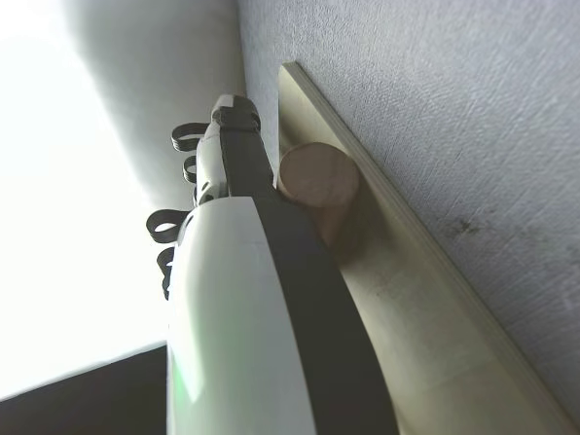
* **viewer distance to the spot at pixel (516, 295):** 2.6 inches
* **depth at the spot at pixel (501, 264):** 2.7 inches
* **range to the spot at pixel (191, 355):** 2.2 inches
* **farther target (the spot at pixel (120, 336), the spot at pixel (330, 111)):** the spot at pixel (120, 336)
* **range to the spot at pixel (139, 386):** 19.4 inches
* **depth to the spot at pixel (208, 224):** 2.9 inches
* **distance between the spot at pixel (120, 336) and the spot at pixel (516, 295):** 20.6 inches
